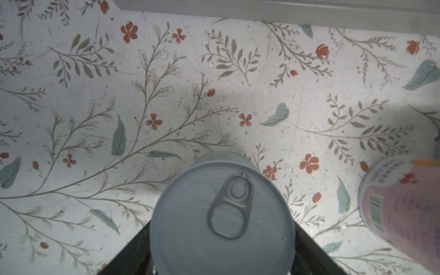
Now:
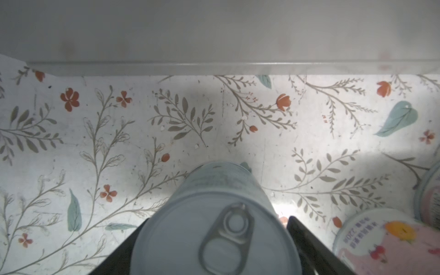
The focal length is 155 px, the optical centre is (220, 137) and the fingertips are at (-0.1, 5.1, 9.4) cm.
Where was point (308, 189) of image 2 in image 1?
[340, 133]
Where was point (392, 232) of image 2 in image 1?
[420, 163]
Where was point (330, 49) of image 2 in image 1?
out of view
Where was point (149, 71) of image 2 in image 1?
[205, 12]
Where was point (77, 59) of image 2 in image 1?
out of view
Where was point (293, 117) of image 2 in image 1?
[330, 65]
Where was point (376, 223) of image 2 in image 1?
[404, 161]
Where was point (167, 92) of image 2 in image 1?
[219, 33]
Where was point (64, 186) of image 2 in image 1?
[113, 112]
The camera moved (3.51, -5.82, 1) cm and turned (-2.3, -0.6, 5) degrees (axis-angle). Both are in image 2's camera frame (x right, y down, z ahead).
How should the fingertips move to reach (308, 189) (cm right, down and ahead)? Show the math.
In image 1: (340, 133)
Lens distortion: small
With the camera's turn undone = (340, 133) rotated by (2.3, 0.6, -5) degrees = (342, 116)
Shift in y = 116 - 189 = -73 px
Pixels from centre = 116 - 137 = -21 px
Depth = (focal length × move down - pixels from centre × move ahead) / shift = (155 × (-5.82) - (-21) × 1) / (-73) = (-902.1 - (-21)) / (-73) = -881.1 / (-73) = 12.1 cm
Right of the camera ≈ 6.9 cm
Down from the camera ≈ 3.8 cm
From the fingertips = (right, down, depth) - fingertips = (6.9, 3.8, 12.1) - (-0.1, 5.1, 9.4) = (7.0, -1.3, 2.7) cm
Would closing now pinch that exact spot? no
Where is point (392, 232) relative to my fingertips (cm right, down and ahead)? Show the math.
In image 1: (420, 163)
Lens distortion: small
With the camera's turn undone = (420, 163) rotated by (2.3, 0.6, -5) degrees = (425, 139)
Shift in y = 139 - 232 = -93 px
Pixels from centre = 139 - 137 = 2 px
Depth = (focal length × move down - pixels from centre × move ahead) / shift = (155 × (-5.82) - 2 × 1) / (-93) = (-902.1 - 2) / (-93) = -904.1 / (-93) = 9.7 cm
Right of the camera ≈ 10.9 cm
Down from the camera ≈ 5.6 cm
From the fingertips = (right, down, depth) - fingertips = (10.9, 5.6, 9.7) - (-0.1, 5.1, 9.4) = (11.0, 0.5, 0.3) cm
Would closing now pinch that exact spot? no
